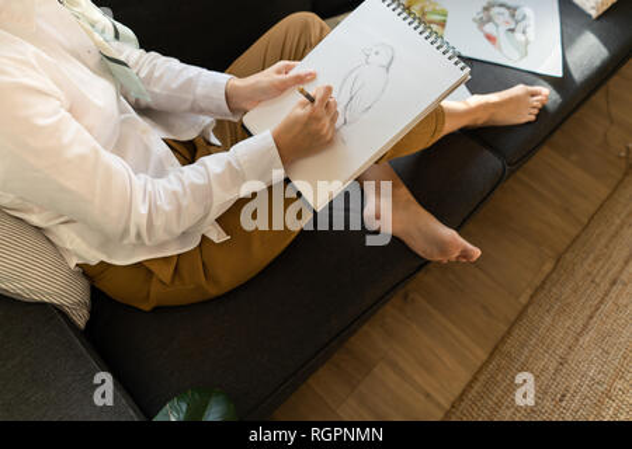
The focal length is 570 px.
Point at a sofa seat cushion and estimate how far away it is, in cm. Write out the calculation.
Location: (284, 300)
Opposite edges: (129, 390), (503, 174)
Size in the image = sqrt((503 - 129)^2 + (390 - 174)^2) = 432 px
Physical size: about 79.3 cm
Depth = focal length * physical size / size in the image = 570 * 79.3 / 432 = 104.6 cm
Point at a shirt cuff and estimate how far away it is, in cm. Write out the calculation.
Location: (260, 159)
Opposite edges: (246, 139), (277, 181)
Size in the image = sqrt((277 - 246)^2 + (181 - 139)^2) = 52 px
Physical size: about 8.7 cm
Depth = focal length * physical size / size in the image = 570 * 8.7 / 52 = 95.4 cm
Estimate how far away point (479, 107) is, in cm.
118.8
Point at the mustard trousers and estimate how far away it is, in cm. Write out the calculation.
Location: (242, 246)
Opposite edges: (146, 307), (329, 30)
Size in the image = sqrt((329 - 146)^2 + (307 - 30)^2) = 332 px
Physical size: about 60.1 cm
Depth = focal length * physical size / size in the image = 570 * 60.1 / 332 = 103.2 cm
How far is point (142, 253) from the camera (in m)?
0.962
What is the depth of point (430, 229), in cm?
111.7
